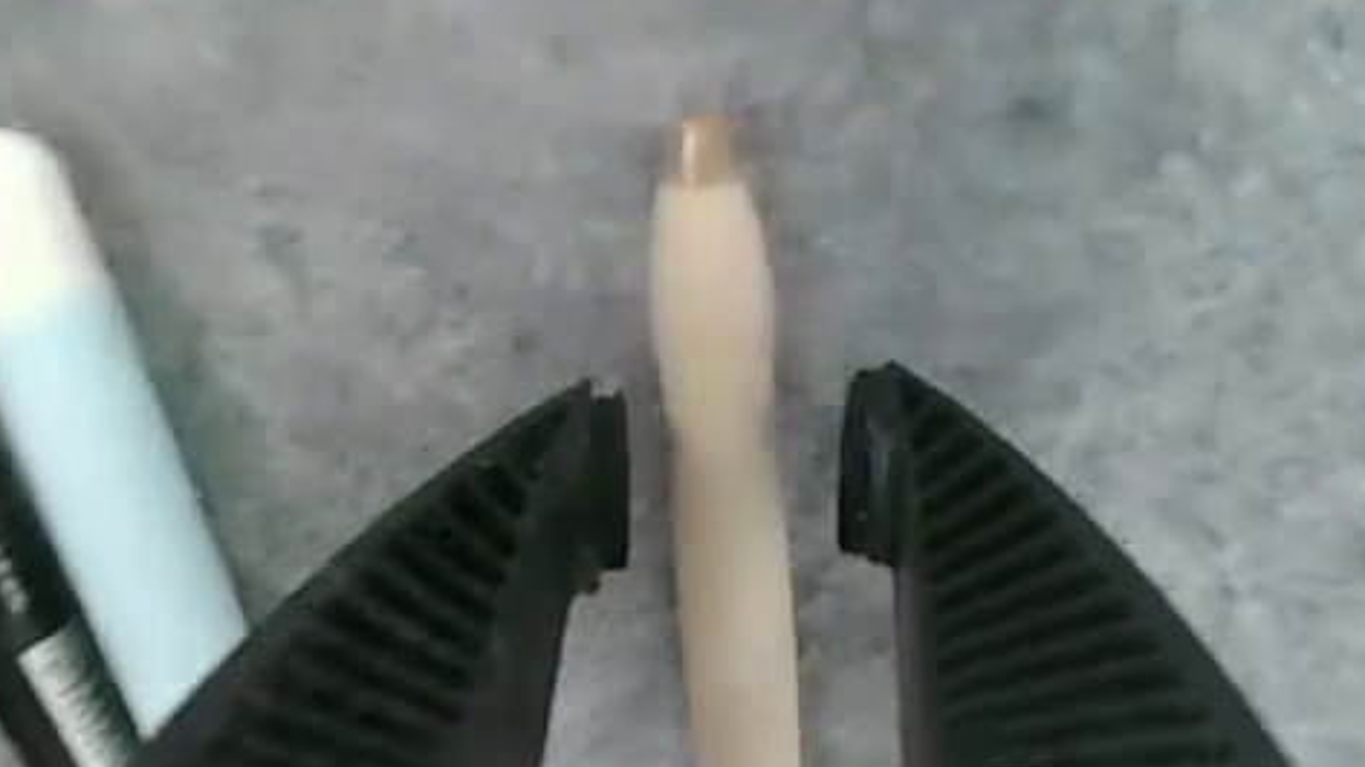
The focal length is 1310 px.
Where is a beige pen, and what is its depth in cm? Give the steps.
Pixel: (709, 273)
Edge pixels: (674, 543), (783, 536)
Span in pixels = sqrt((783 - 674)^2 + (543 - 536)^2) = 109 px
Real span ≈ 1.0 cm
Depth = focal length * real span / span in pixels = 1310 * 1.0 / 109 = 12.0 cm
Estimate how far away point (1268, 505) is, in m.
0.130
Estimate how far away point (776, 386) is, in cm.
12.4
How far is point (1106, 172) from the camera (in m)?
0.118
